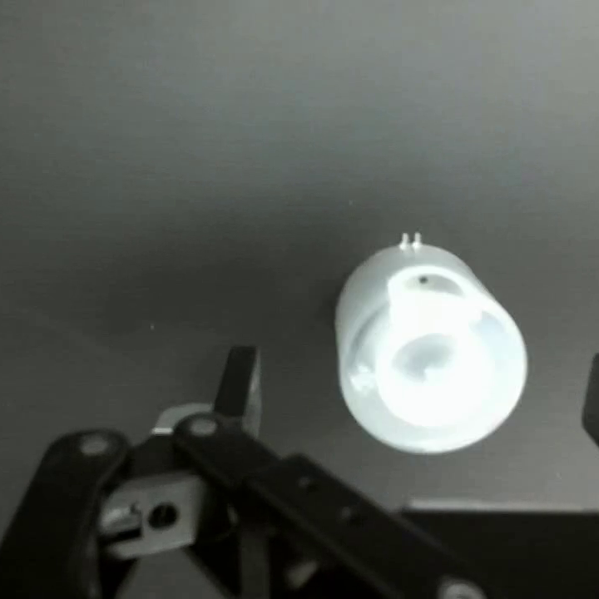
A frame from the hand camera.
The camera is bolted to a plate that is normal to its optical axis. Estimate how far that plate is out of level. 20 degrees
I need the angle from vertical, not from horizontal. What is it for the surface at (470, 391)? 86 degrees
